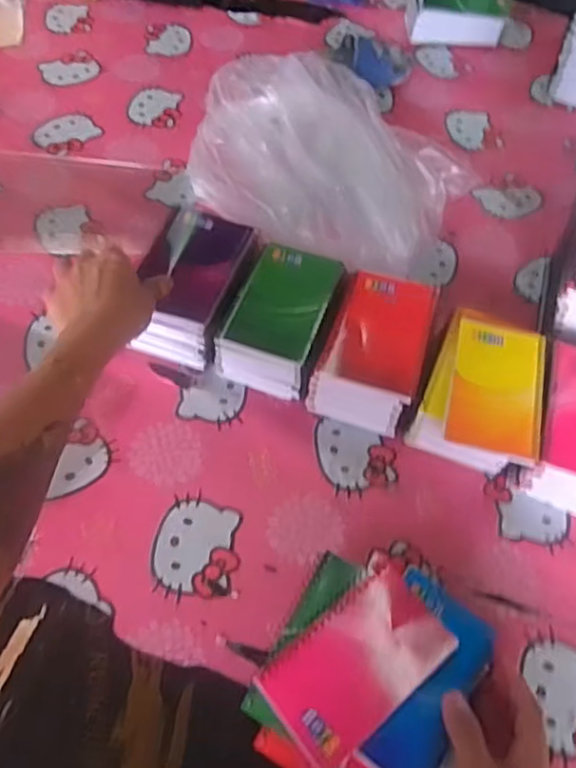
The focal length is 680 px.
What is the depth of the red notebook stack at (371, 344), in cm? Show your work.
Opposite edges: (398, 278), (350, 426)
Physical span ~ 15.2 cm
Apparent span = sqrt((398 - 350)**2 + (426 - 278)**2) = 156 px
Depth = focal length * physical span / apparent span = 680 * 15.2 / 156 = 66.3 cm
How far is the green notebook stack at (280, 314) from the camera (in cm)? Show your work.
Opposite edges: (301, 251), (251, 389)
Physical span ~ 14.6 cm
Apparent span = sqrt((301 - 251)**2 + (389 - 251)**2) = 147 px
Depth = focal length * physical span / apparent span = 680 * 14.6 / 147 = 67.5 cm
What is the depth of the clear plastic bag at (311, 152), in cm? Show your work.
Opposite edges: (211, 79), (470, 187)
Physical span ~ 32.7 cm
Apparent span = sqrt((470 - 211)**2 + (187 - 79)**2) = 281 px
Depth = focal length * physical span / apparent span = 680 * 32.7 / 281 = 79.1 cm
